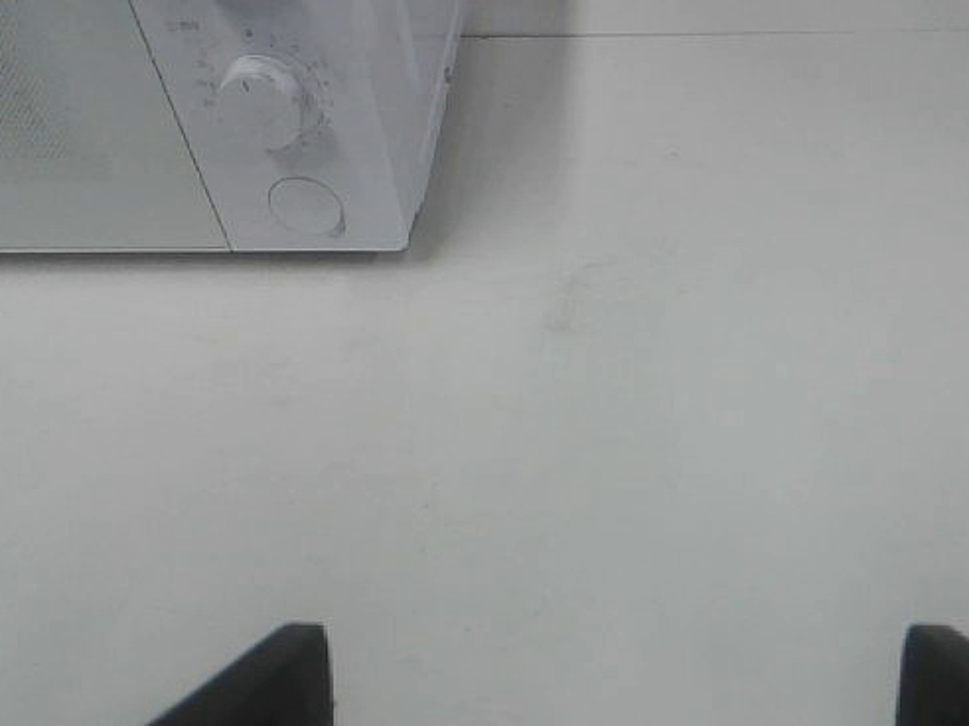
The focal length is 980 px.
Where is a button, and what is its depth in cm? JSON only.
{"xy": [304, 204], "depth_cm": 49.3}
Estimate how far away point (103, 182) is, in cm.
48.6
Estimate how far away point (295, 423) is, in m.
0.465
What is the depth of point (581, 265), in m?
0.533
